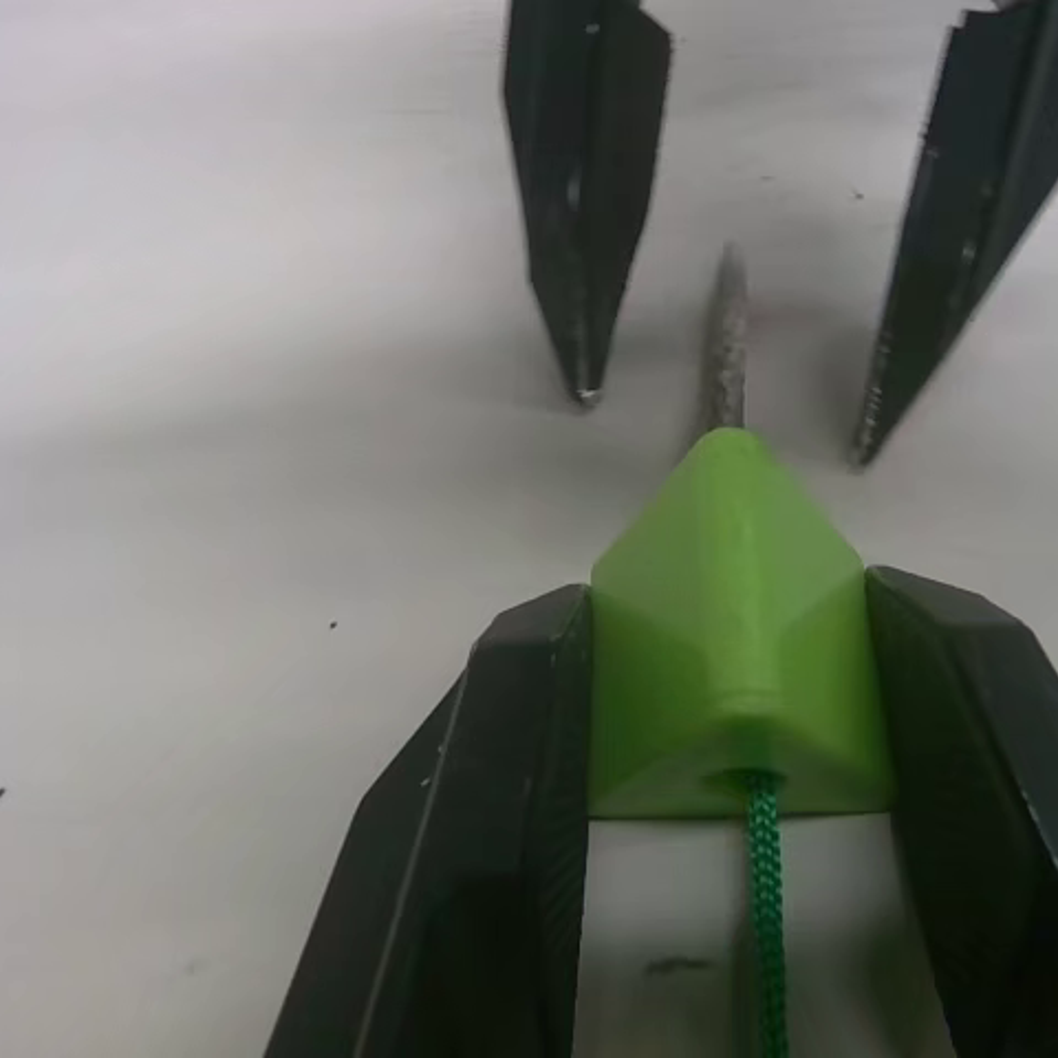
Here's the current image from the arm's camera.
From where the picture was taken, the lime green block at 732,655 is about 7.3 cm away.
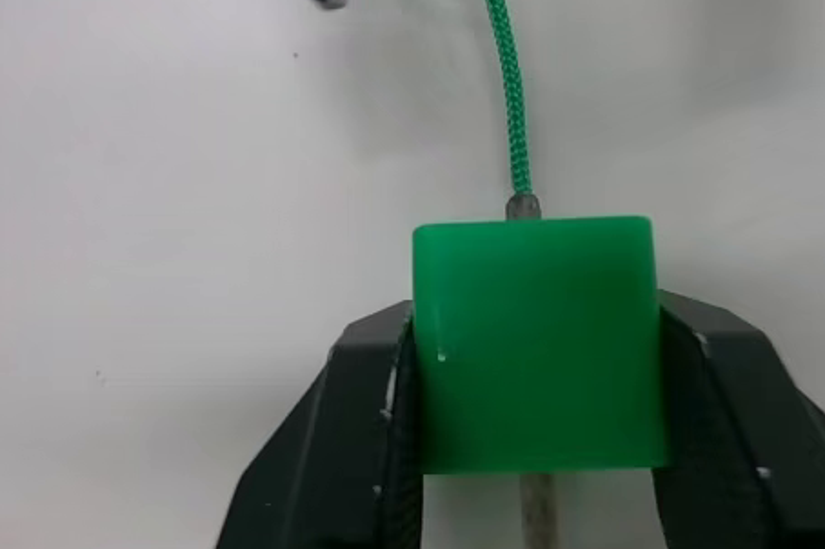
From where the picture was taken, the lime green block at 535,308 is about 8.1 cm away.
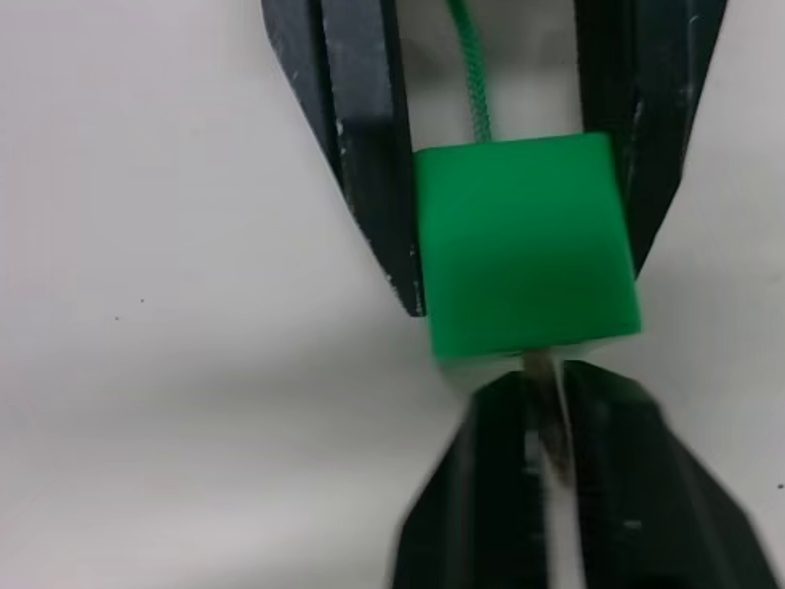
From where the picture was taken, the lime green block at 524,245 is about 8.4 cm away.
